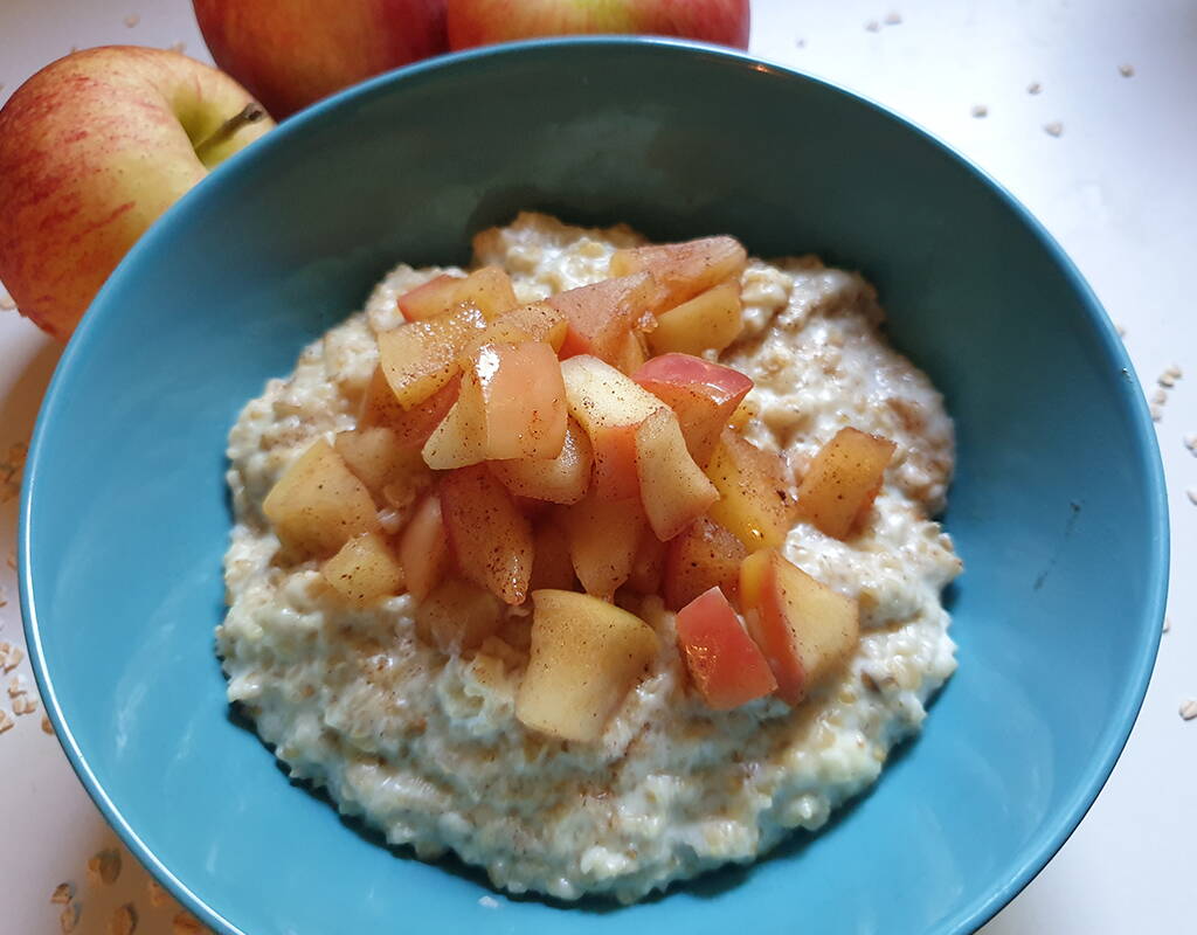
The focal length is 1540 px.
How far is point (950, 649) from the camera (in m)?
0.270
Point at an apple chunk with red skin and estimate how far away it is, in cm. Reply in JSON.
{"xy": [796, 623], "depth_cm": 24.9}
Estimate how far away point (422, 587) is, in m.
0.259
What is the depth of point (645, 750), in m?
0.252
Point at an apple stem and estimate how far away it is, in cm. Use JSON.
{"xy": [230, 129], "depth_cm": 31.3}
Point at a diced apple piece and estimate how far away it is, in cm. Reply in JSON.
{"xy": [581, 663], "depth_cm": 24.7}
